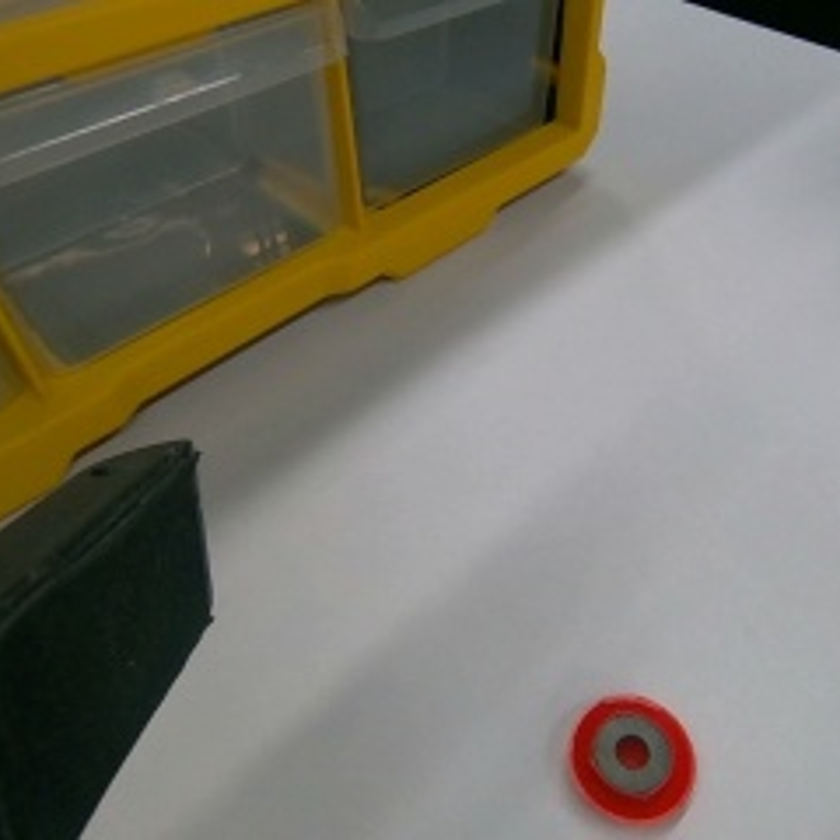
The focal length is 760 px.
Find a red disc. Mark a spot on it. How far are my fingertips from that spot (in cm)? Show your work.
Where the fingertips would meet: pixel (551, 470), depth: about 11.4 cm
Red disc: pixel (631, 761), depth: about 17.6 cm
Forward = object depth - fingertip depth = 17.6 - 11.4 = 6.2 cm
Right of the fingertips: about 2.4 cm
Down from the fingertips: about 7.2 cm
Distance = sqrt(forward^2 + right^2 + down^2) = sqrt(6.2^2 + 2.4^2 + 7.2^2) = 9.8 cm
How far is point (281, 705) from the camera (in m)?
0.188
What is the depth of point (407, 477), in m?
0.237
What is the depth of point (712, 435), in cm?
25.2
